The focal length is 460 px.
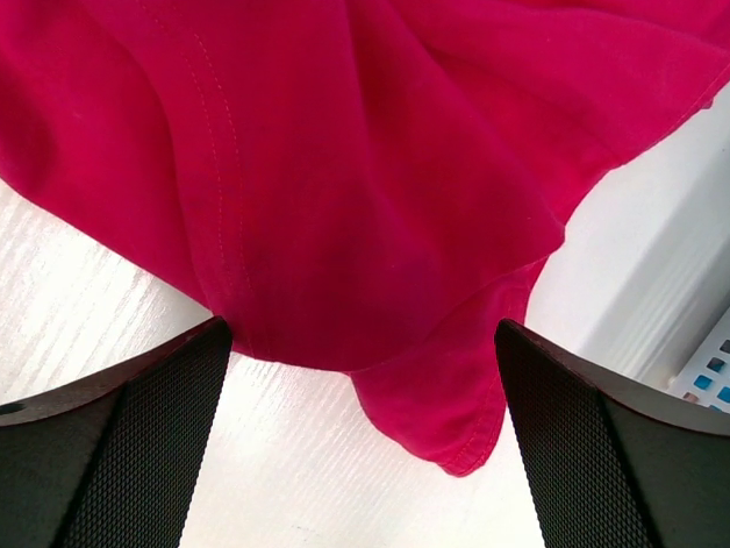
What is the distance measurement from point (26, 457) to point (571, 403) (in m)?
0.10

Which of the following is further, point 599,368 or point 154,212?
point 154,212

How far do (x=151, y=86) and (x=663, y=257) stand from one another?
0.23m

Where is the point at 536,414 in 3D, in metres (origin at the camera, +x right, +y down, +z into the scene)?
(0.044, 0.036, 0.115)

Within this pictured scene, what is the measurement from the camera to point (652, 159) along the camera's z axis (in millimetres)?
198

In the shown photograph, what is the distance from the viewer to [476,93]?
0.504 ft

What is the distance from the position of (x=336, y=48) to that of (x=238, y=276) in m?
0.07

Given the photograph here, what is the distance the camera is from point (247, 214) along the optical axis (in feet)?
0.43

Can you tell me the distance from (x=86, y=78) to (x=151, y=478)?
104mm

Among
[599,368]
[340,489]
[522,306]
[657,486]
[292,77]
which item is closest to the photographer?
[657,486]

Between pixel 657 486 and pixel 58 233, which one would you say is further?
pixel 58 233

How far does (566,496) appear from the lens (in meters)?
0.10

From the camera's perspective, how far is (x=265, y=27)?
11.5 centimetres

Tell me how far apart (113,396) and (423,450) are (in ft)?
0.39

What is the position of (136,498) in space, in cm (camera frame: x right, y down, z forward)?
(-4.6, 4.5, 9.2)

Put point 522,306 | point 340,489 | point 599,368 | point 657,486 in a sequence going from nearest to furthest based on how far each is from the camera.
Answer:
point 657,486 < point 599,368 < point 522,306 < point 340,489

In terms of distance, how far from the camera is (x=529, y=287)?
176 millimetres

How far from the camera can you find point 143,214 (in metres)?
0.14

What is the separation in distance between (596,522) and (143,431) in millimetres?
91

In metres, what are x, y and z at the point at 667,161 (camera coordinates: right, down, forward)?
(0.135, -0.050, 0.201)

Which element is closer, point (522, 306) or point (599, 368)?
point (599, 368)

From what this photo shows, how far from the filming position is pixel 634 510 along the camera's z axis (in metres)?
0.07

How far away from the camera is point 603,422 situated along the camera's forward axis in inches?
3.23
